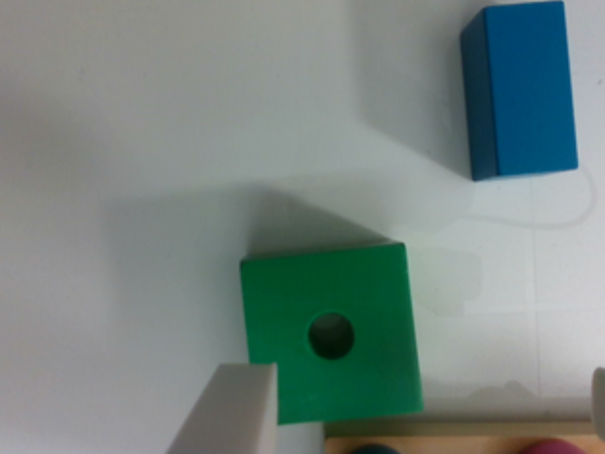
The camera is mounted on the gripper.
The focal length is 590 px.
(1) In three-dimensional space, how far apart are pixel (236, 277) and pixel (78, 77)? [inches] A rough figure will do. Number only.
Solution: 4
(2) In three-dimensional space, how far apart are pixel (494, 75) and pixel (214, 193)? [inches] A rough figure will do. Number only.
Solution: 4
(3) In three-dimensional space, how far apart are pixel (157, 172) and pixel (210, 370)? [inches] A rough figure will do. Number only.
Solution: 3
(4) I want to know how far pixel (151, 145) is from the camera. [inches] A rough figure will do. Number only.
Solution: 9
